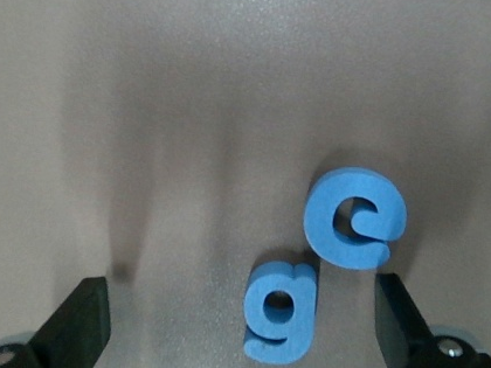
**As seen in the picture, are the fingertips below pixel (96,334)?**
no

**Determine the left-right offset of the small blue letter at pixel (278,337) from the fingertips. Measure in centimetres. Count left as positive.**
-1.3

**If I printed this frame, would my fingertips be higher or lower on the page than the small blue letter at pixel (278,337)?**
higher

